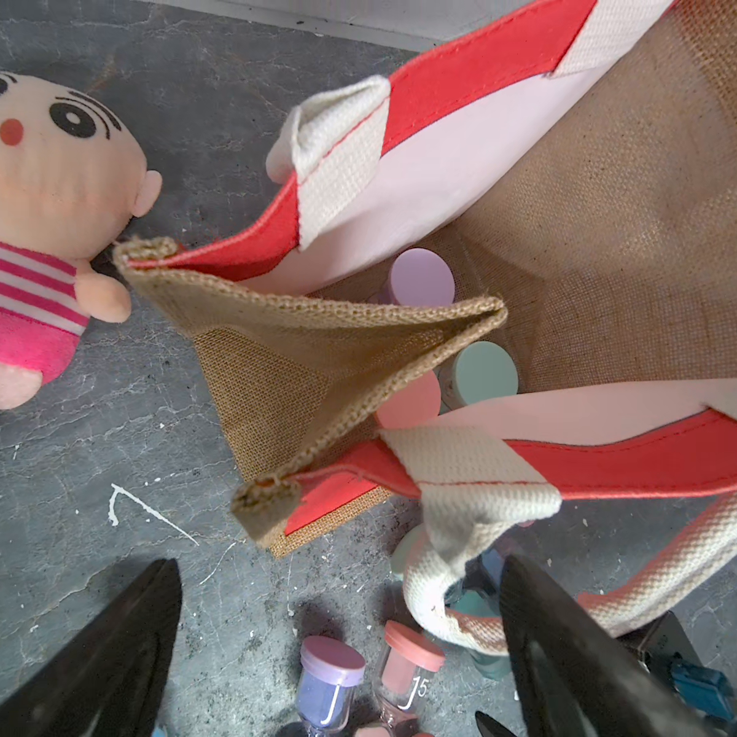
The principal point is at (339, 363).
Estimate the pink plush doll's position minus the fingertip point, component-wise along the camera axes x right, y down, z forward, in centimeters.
(-16.5, -14.9, 12.3)
